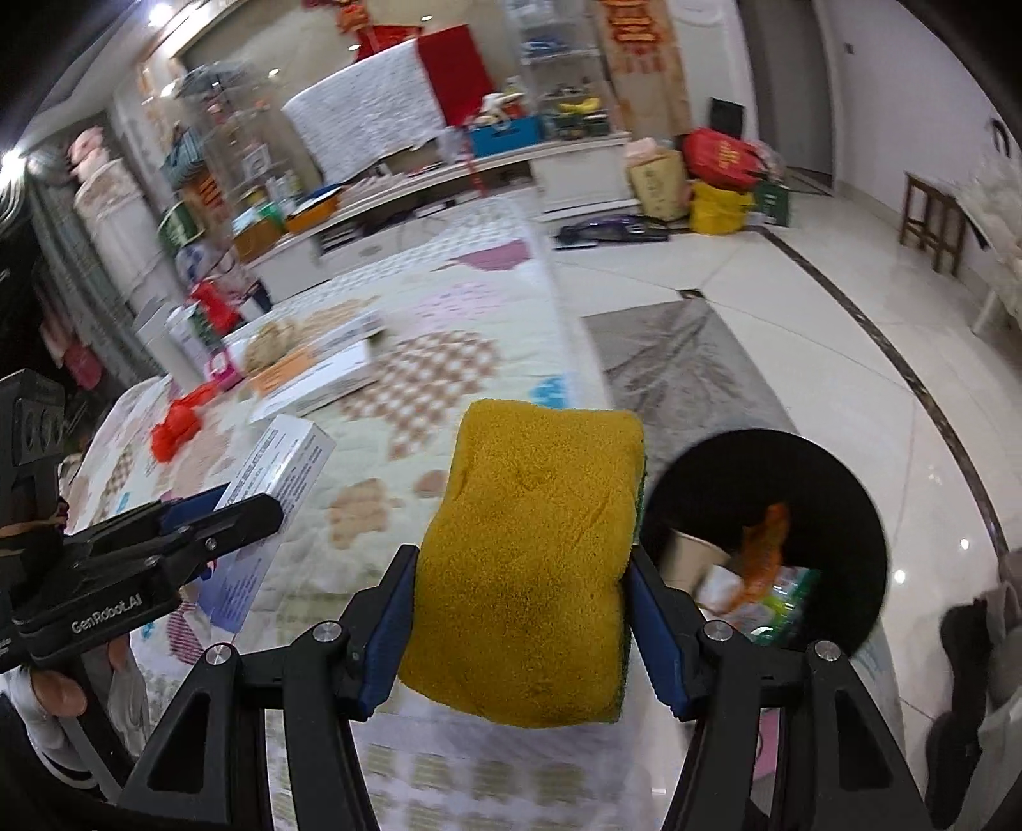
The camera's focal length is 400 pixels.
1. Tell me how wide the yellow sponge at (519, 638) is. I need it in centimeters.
6 centimeters
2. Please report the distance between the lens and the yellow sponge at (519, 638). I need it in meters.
0.09 meters
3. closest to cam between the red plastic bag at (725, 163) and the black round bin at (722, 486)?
the black round bin
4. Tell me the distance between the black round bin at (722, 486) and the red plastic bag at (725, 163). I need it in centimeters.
161 centimeters
